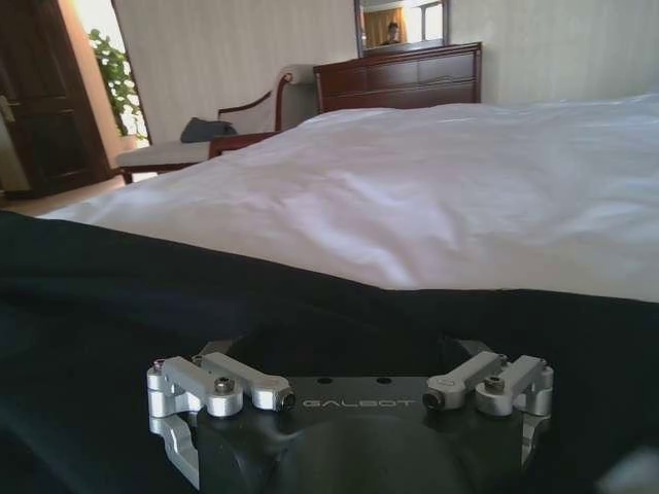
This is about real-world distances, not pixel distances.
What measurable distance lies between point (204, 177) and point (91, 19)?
15.457ft

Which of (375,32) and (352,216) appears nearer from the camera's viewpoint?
(352,216)

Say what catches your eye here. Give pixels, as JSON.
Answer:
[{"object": "fabric", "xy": [310, 320]}]

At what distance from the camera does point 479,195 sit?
0.419 metres

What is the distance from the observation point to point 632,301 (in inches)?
8.44

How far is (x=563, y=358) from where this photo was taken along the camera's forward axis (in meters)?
0.197

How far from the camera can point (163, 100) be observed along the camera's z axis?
3984 mm

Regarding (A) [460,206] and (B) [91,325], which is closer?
(B) [91,325]

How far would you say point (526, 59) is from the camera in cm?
287.1

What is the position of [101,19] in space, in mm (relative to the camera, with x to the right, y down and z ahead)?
(-2277, -2362, 4055)

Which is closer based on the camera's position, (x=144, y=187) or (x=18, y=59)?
(x=144, y=187)

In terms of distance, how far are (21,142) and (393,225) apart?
476.7 cm

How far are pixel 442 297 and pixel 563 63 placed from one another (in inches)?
130.21

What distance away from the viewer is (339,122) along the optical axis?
121.9cm

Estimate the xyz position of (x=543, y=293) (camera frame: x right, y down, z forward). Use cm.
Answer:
(12.8, 2.5, 23.6)

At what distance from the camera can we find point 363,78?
2.849 metres

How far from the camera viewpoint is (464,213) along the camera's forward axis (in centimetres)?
38.4

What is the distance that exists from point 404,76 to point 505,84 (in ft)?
2.714
